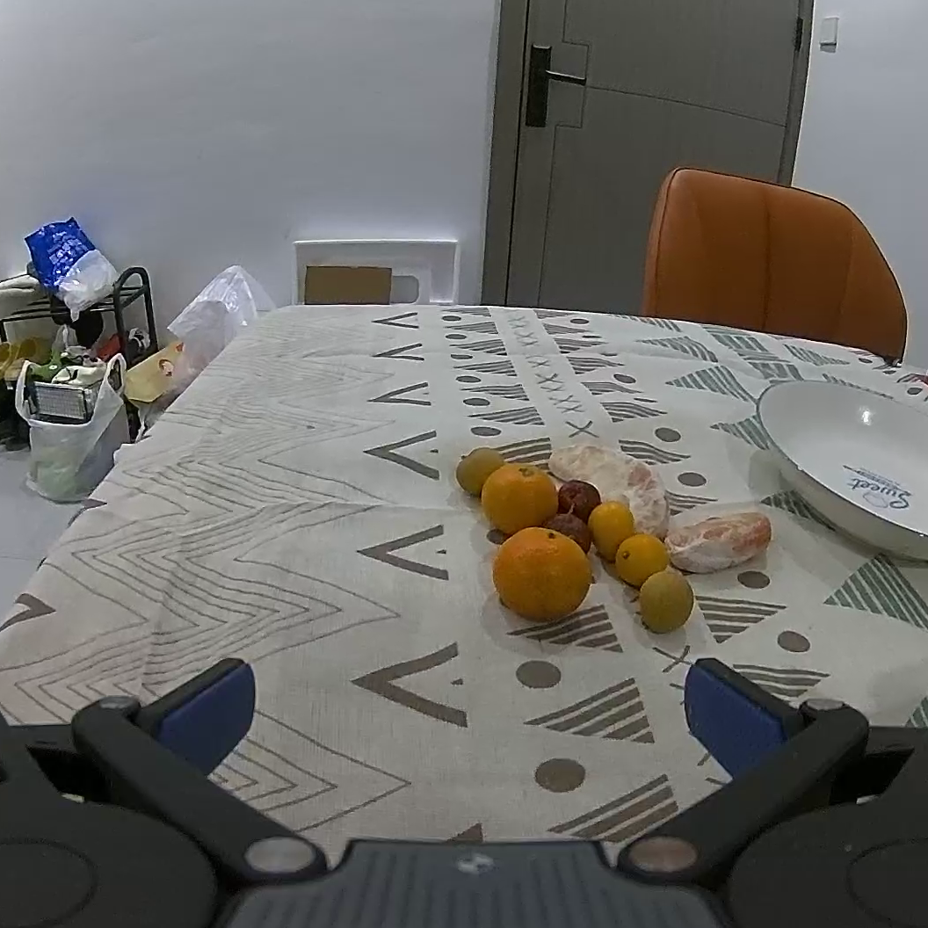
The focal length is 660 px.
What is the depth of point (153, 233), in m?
1.63
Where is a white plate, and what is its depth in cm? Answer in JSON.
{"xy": [872, 463], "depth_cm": 41.9}
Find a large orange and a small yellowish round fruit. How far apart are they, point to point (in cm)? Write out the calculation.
Large orange: pixel (540, 566), depth ~ 27.5 cm
Small yellowish round fruit: pixel (666, 598), depth ~ 28.0 cm
Gap across the image ~ 5.9 cm
Depth gap = 28.0 - 27.5 = 0.5 cm
Distance = sqrt(gap across the image**2 + depth gap**2) = sqrt(5.9**2 + 0.5**2) = 5.9 cm
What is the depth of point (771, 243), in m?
0.86
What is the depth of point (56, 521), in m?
1.47
